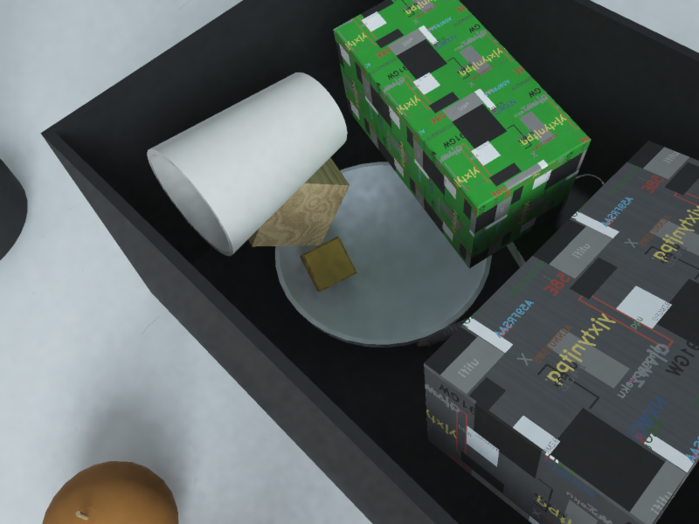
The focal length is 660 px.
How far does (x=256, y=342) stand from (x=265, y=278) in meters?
0.21

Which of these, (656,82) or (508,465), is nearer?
(508,465)

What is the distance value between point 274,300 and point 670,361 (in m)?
0.28

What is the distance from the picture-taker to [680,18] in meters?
0.59

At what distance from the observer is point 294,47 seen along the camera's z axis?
42.9cm

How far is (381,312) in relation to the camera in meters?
0.45

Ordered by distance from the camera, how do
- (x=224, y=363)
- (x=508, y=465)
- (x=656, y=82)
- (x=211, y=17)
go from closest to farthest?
(x=508, y=465) < (x=656, y=82) < (x=224, y=363) < (x=211, y=17)

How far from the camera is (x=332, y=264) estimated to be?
0.43 meters

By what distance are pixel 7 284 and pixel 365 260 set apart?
27.1 cm

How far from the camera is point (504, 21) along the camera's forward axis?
1.336 feet

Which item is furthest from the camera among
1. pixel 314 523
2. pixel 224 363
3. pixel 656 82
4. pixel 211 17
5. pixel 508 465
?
pixel 211 17

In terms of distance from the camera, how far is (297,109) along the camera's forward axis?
1.097 feet

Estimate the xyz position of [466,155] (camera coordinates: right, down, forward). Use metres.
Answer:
(0.056, -0.051, 0.316)

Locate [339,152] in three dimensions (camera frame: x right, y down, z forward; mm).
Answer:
(-8, -89, 535)

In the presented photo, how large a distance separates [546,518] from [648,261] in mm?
112

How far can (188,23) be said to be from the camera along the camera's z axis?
640 millimetres

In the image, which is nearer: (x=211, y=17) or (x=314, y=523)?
(x=314, y=523)

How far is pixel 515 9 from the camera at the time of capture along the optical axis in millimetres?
394

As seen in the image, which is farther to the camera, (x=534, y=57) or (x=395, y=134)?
(x=534, y=57)

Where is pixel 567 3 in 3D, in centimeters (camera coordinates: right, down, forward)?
(12.0, -14.3, 36.4)

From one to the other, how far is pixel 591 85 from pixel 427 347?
192 millimetres

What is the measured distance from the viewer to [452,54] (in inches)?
13.37

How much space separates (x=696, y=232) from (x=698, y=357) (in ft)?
0.21
